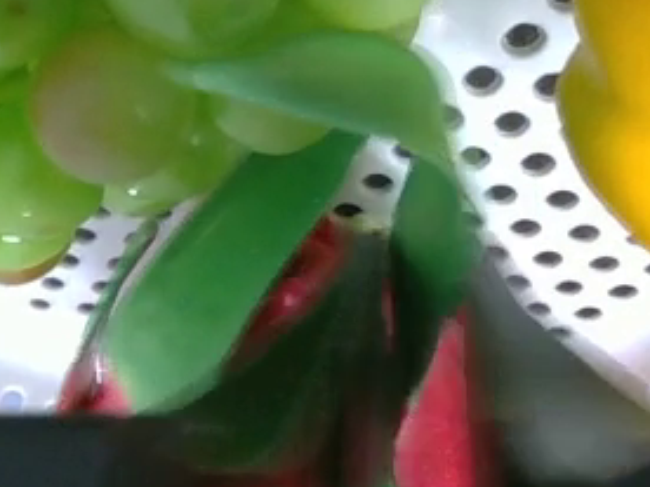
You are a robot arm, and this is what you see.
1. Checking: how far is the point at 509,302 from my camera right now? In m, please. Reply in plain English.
The camera is 0.107 m from the point at 509,302.
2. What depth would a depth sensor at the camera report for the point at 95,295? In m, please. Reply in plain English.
Approximately 0.228 m.
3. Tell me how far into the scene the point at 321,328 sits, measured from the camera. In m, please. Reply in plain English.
Maybe 0.101 m.
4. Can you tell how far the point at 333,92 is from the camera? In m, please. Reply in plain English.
Approximately 0.108 m.
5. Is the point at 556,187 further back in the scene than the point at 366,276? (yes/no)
Yes.
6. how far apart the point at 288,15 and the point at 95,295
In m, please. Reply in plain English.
Best guess: 0.137 m.
